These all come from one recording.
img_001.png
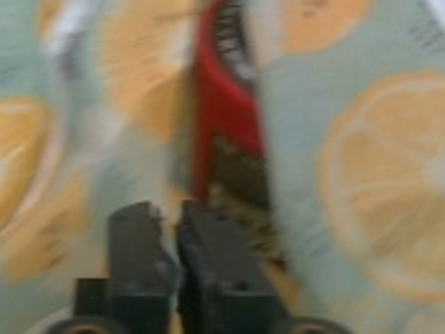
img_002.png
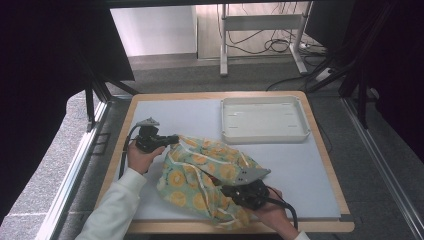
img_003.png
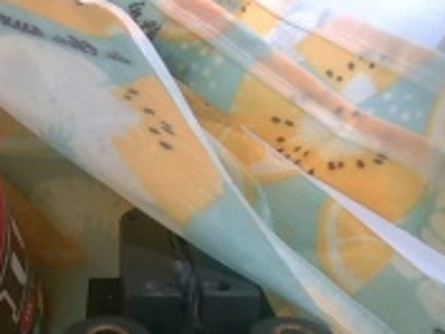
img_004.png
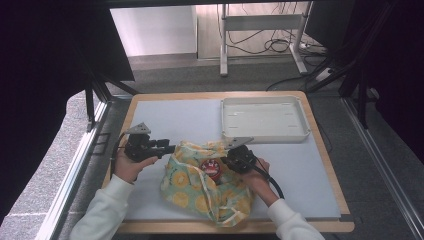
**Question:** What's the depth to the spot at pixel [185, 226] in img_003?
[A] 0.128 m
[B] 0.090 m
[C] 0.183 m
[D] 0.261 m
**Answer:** [B]

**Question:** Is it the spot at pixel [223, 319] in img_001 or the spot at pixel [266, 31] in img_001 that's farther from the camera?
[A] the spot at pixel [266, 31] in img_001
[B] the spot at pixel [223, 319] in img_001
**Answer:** [A]

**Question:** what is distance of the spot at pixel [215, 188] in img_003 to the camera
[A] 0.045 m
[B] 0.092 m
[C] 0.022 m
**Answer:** [B]

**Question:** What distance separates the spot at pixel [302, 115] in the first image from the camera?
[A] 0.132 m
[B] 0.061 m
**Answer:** [A]

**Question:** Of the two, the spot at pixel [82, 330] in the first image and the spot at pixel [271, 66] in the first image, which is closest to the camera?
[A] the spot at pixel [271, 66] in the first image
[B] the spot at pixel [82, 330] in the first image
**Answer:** [B]

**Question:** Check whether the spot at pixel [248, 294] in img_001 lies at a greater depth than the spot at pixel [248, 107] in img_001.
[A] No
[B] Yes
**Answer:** [A]

